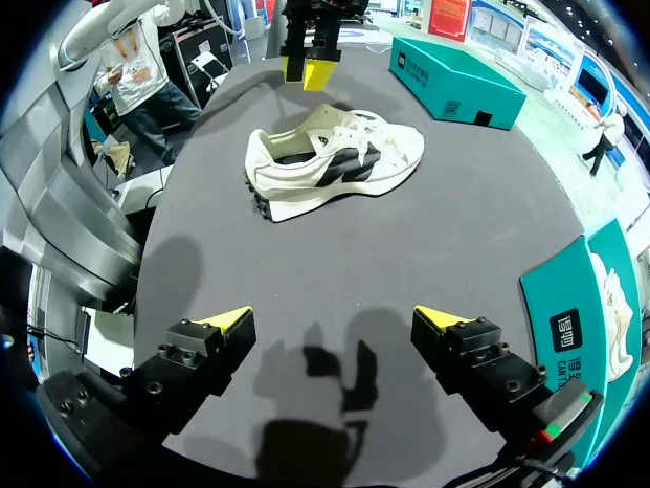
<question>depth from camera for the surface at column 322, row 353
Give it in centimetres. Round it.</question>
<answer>23 centimetres.</answer>
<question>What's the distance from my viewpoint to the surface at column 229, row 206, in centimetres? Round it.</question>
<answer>33 centimetres.</answer>
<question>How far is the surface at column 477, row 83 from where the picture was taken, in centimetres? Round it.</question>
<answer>31 centimetres.</answer>
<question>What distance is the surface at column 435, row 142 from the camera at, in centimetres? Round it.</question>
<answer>38 centimetres.</answer>
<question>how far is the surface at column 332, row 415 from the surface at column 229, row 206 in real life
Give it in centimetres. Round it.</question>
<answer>33 centimetres.</answer>
